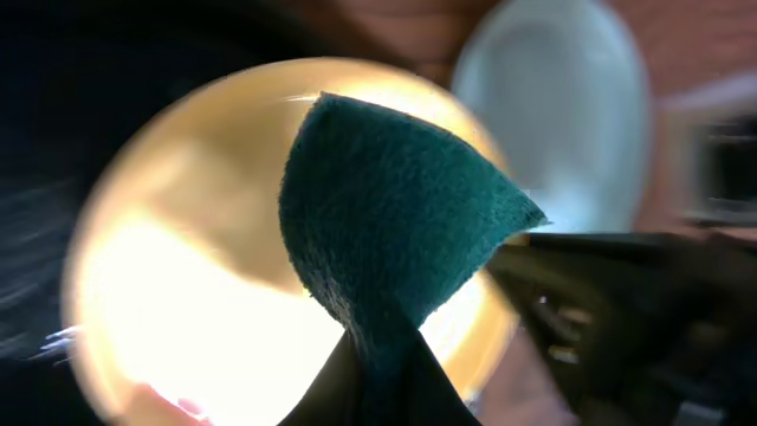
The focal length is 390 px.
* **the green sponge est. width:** 5.1 centimetres
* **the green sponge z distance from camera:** 8.3 centimetres
